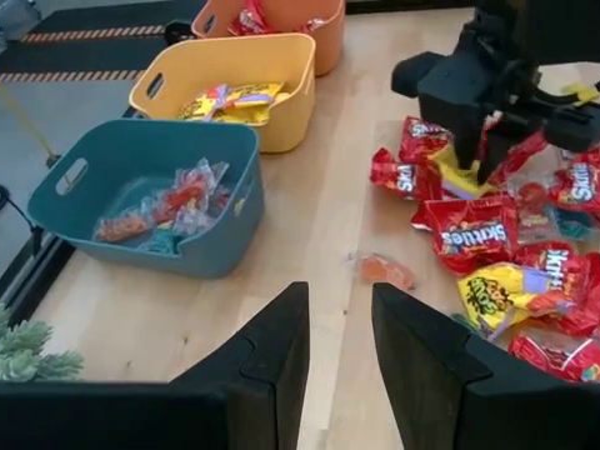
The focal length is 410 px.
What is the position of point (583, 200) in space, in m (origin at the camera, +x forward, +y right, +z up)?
(0.327, 0.235, 0.020)

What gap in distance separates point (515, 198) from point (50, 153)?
7.145ft

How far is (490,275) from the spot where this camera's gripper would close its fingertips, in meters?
0.24

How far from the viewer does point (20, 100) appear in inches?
102.42

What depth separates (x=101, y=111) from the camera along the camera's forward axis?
2.34 m

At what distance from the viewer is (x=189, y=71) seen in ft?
1.77

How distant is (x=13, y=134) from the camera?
2.34 metres

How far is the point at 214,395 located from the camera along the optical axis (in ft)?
0.12

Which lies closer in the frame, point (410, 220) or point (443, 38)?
point (410, 220)

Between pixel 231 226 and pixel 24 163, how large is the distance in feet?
7.49

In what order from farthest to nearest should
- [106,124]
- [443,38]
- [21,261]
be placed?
[21,261], [443,38], [106,124]

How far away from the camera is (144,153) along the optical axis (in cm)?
45.6

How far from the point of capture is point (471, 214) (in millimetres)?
349

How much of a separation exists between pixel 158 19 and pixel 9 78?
1109mm

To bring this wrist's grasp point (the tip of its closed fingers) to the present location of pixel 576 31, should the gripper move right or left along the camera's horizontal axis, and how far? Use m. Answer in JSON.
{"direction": "right", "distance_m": 0.141}

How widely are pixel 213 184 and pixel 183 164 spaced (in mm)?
55

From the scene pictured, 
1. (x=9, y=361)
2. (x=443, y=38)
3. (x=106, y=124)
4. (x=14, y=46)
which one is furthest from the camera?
(x=14, y=46)

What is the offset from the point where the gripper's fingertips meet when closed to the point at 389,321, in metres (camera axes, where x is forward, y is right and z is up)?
(-0.016, 0.008, -0.002)

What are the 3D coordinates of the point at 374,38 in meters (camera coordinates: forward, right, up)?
(0.612, 0.113, 0.283)

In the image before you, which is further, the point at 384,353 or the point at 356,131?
the point at 356,131

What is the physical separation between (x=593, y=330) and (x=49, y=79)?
3263 millimetres

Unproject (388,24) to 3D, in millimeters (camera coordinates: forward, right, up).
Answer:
(632, 139, 315)

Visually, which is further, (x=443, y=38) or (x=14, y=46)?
(x=14, y=46)

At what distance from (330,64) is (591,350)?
457 mm

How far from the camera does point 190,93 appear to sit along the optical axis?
548 mm

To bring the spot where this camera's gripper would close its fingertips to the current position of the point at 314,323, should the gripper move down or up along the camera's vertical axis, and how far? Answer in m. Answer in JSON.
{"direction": "down", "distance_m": 0.062}

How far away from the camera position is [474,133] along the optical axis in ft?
0.97
